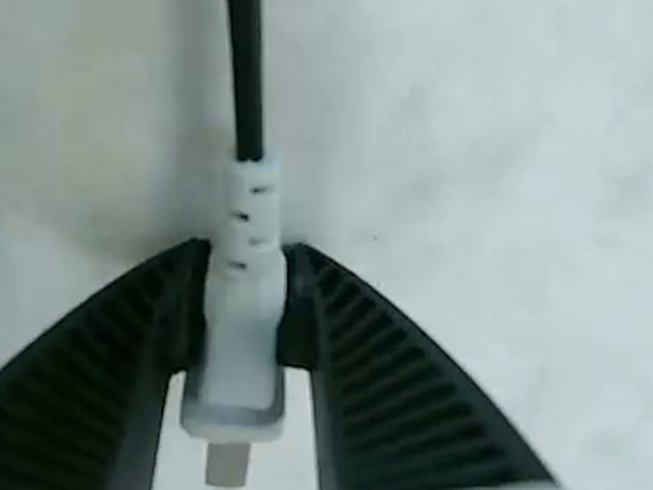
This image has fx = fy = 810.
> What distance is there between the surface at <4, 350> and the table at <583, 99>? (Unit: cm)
Approximately 9.3 cm.
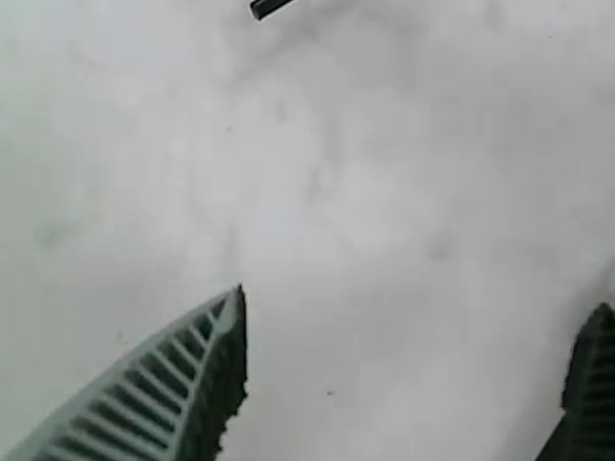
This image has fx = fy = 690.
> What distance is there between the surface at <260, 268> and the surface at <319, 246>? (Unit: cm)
Approximately 1.6 cm.
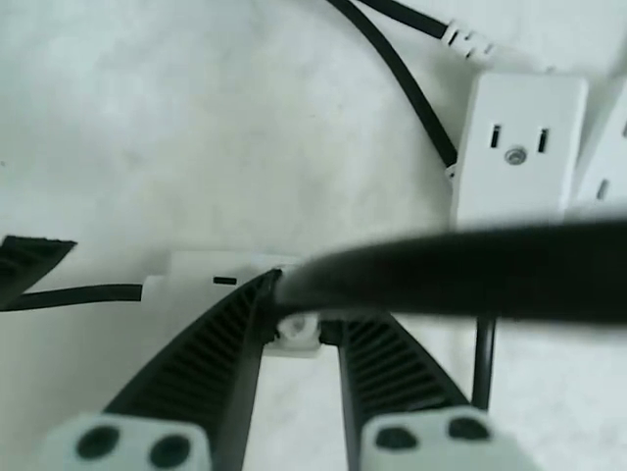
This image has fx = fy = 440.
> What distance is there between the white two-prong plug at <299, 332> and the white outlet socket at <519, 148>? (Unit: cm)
Approximately 8.2 cm.
